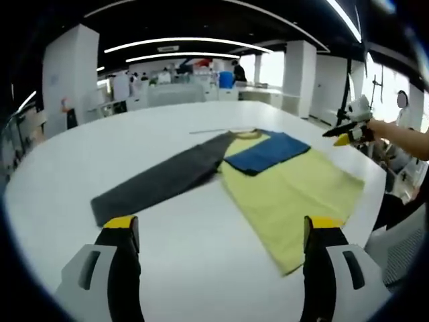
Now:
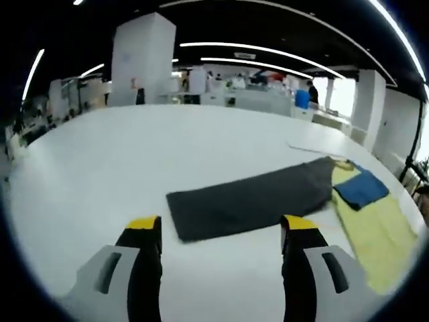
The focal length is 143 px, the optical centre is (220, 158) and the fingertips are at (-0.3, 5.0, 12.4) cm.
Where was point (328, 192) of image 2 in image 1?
[215, 166]
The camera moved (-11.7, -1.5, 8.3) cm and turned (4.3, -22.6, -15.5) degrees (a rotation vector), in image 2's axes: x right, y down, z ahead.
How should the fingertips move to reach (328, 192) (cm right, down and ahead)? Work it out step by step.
In image 1: (215, 166)
Lens distortion: too large to triangulate
Estimated depth ~ 22.7 cm
Right of the camera ~ 22.6 cm
Down from the camera ~ 7.1 cm
Offset = (right, down, depth) - fingertips = (22.6, 7.1, 22.7) - (-0.3, 5.0, 12.4) = (22.9, 2.1, 10.3) cm
Between the fingers? no
